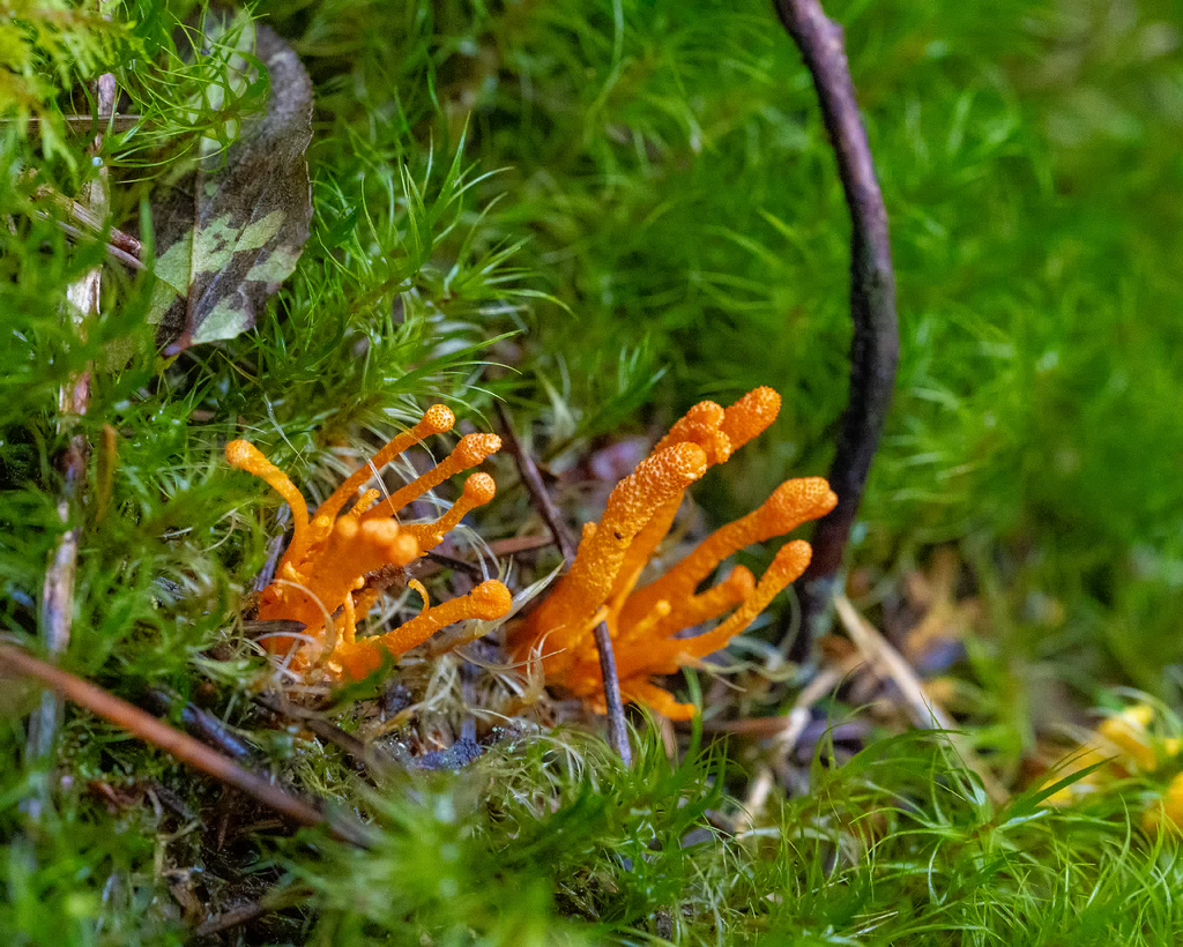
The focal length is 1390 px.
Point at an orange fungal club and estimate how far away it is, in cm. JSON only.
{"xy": [679, 587], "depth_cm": 17.9}
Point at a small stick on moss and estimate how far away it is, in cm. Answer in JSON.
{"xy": [72, 468], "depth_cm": 15.1}
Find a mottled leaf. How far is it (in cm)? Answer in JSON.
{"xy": [237, 210], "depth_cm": 17.3}
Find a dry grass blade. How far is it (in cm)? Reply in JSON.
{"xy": [913, 692], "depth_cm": 22.0}
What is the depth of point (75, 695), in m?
0.140
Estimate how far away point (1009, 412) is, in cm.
22.2
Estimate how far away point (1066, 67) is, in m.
0.274
